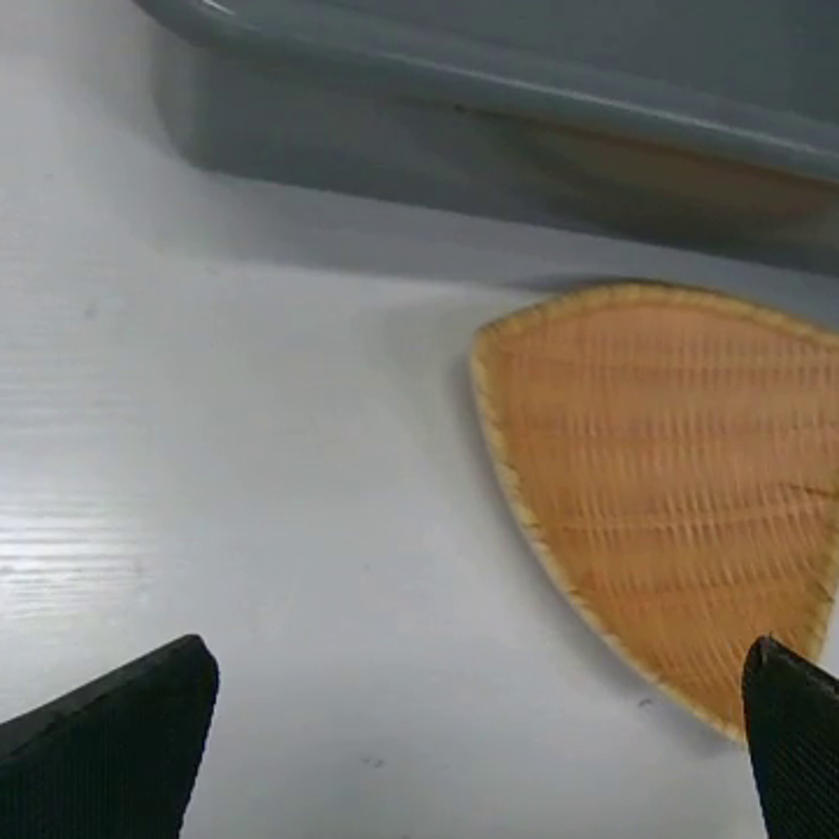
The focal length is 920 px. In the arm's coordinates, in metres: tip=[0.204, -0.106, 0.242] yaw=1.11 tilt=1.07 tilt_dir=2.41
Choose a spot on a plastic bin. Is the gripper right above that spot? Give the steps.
Plastic bin: pixel (326, 73)
Spot straight below the gripper: (235, 655)
Error right in the image ≈ -0.006 m (measured parallel to the ground, though from here the point appears right of the landing spot)
Error up in the image ≈ 0.160 m
Image right, in the arm's axes = (cos(yaw), sin(yaw)) = (cos(1.11), sin(1.11)) = (0.445, 0.896)
Image up, in the arm's axes = (-sin(yaw), cos(yaw)) = (-0.896, 0.445)
Move = error right · image right + error up · image up = -0.006 · (0.445, 0.896) + 0.160 · (-0.896, 0.445) = (-0.146, 0.066) m
Target = tip + move = (0.204, -0.106) + (-0.146, 0.066) = (0.058, -0.040) m
Distance to move = √((-0.146)² + 0.066²) = 0.160 m
Lined up (within 0.02 m)? 0.160 ≥ 0.02, so no
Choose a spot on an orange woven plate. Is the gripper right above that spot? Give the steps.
Orange woven plate: pixel (677, 431)
Spot straight below the gripper: (235, 655)
Error right in the image ≈ 0.202 m
Error up in the image ≈ 0.110 m
Image right, in the arm's axes = (cos(yaw), sin(yaw)) = (cos(1.11), sin(1.11)) = (0.445, 0.896)
Image up, in the arm's axes = (-sin(yaw), cos(yaw)) = (-0.896, 0.445)
Move = error right · image right + error up · image up = 0.202 · (0.445, 0.896) + 0.110 · (-0.896, 0.445) = (-0.009, 0.230) m
Target = tip + move = (0.204, -0.106) + (-0.009, 0.230) = (0.195, 0.124) m
Distance to move = √((-0.009)² + 0.230²) = 0.230 m
Lined up (within 0.02 m)? 0.230 ≥ 0.02, so no
